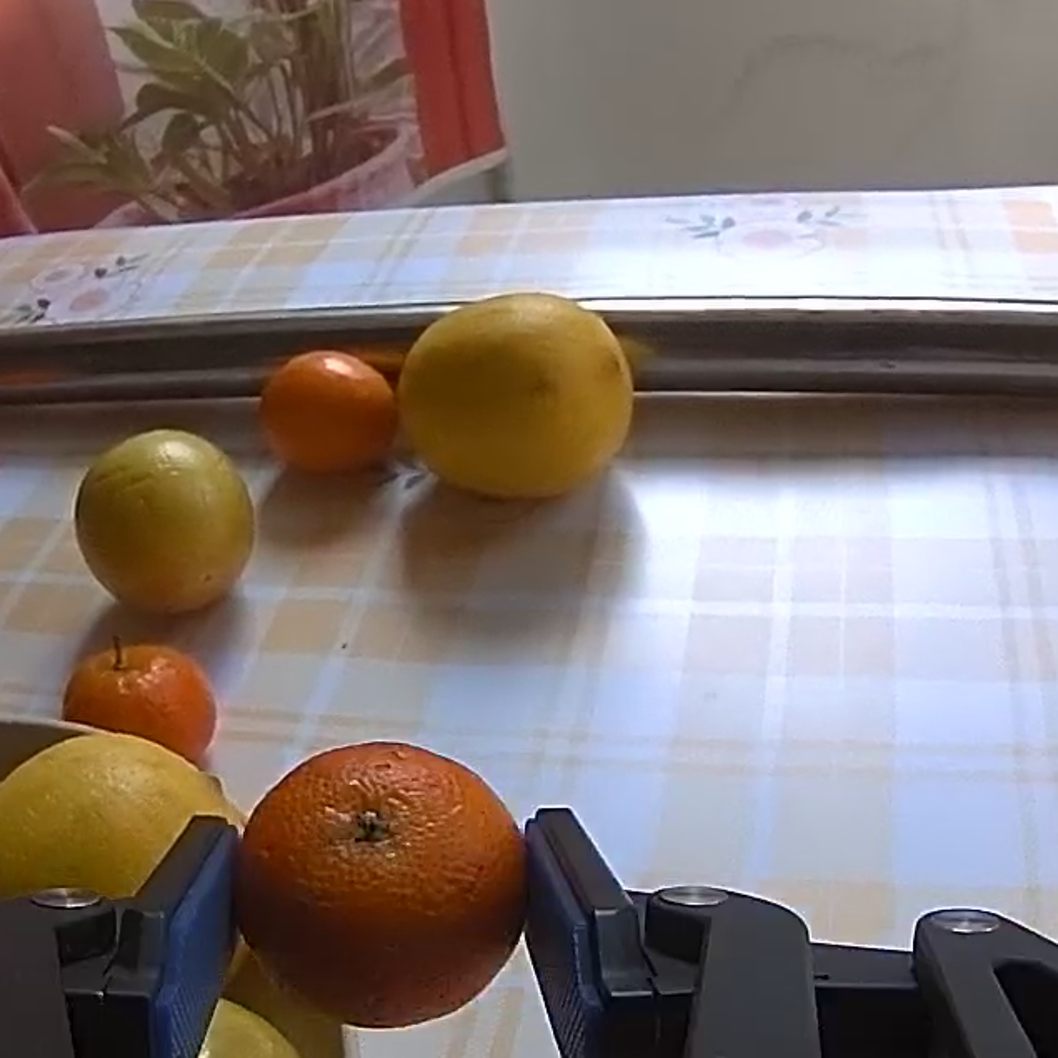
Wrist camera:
Is pulling the small orange at column 332, row 419 to the left in the photo a way to move it away from the green-yellow fruit at column 165, row 509? no
Would 'it's to the left of the small orange at column 332, row 419' be a correct hint for locating the green-yellow fruit at column 165, row 509 in this photo? yes
